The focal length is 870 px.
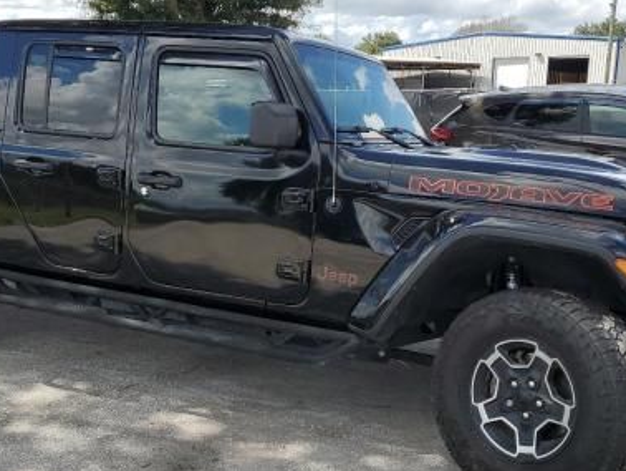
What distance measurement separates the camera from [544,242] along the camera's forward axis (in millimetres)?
3412

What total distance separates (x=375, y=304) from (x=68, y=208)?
1764 mm

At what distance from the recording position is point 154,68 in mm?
4338

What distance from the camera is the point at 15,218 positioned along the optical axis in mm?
4667

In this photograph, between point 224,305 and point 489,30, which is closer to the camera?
point 224,305

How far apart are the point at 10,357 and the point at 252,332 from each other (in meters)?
1.80

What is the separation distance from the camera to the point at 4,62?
474 cm

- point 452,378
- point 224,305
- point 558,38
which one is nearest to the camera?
point 452,378

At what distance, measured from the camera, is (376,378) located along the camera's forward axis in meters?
5.05

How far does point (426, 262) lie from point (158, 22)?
74.5 inches

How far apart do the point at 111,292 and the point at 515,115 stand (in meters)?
6.83

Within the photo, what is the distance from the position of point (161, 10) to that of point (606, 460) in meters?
15.8

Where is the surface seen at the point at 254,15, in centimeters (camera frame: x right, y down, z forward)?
(-127, -469, 1884)

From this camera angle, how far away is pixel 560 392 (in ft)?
11.4

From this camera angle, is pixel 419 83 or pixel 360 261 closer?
pixel 360 261

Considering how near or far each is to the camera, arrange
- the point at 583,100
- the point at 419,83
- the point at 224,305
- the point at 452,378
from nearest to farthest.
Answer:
the point at 452,378, the point at 224,305, the point at 583,100, the point at 419,83

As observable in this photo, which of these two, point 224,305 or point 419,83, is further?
point 419,83

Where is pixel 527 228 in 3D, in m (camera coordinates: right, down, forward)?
(0.83, -0.03, 3.45)

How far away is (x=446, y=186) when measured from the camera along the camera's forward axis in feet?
12.2

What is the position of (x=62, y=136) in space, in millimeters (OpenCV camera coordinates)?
(-1321, -520, 4528)

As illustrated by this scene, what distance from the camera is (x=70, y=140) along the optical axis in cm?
450

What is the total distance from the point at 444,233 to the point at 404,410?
4.40 feet

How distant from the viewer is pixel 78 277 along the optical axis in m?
4.61
